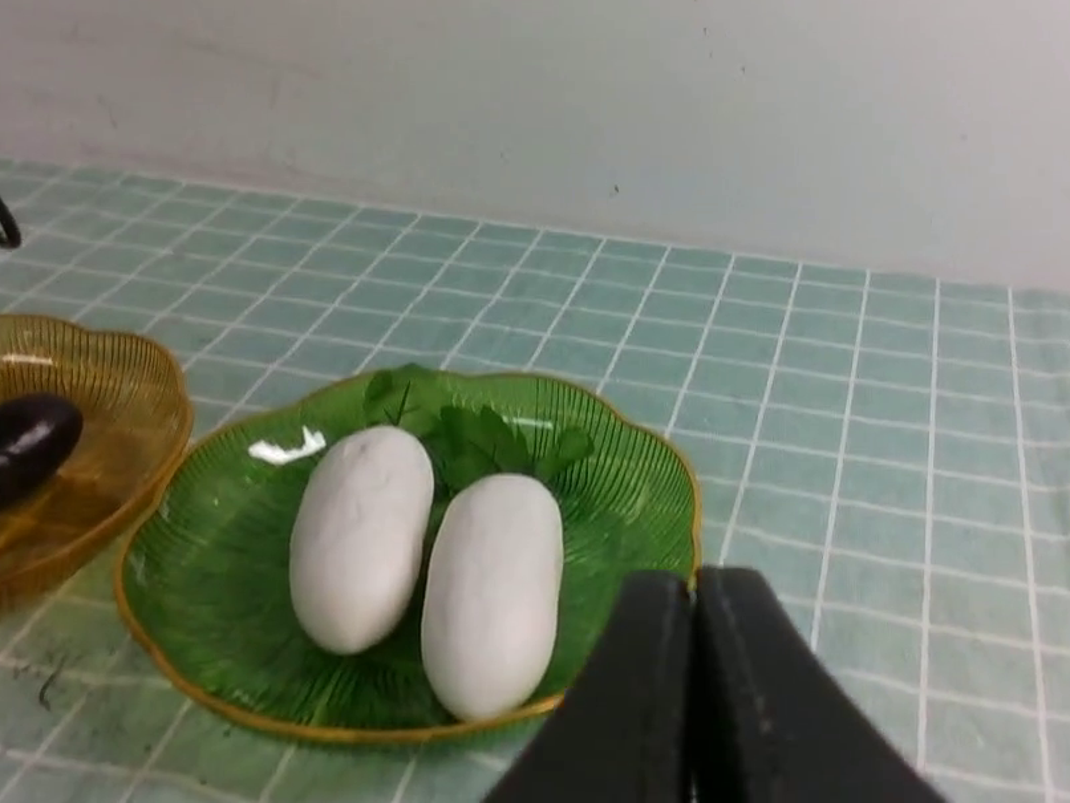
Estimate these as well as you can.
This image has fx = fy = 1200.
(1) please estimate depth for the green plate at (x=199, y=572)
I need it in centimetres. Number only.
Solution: 55.1
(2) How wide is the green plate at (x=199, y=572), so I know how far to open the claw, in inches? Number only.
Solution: 9.8
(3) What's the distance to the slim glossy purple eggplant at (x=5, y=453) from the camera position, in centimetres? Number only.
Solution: 59.4
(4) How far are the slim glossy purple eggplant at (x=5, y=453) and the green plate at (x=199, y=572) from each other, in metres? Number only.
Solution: 0.129
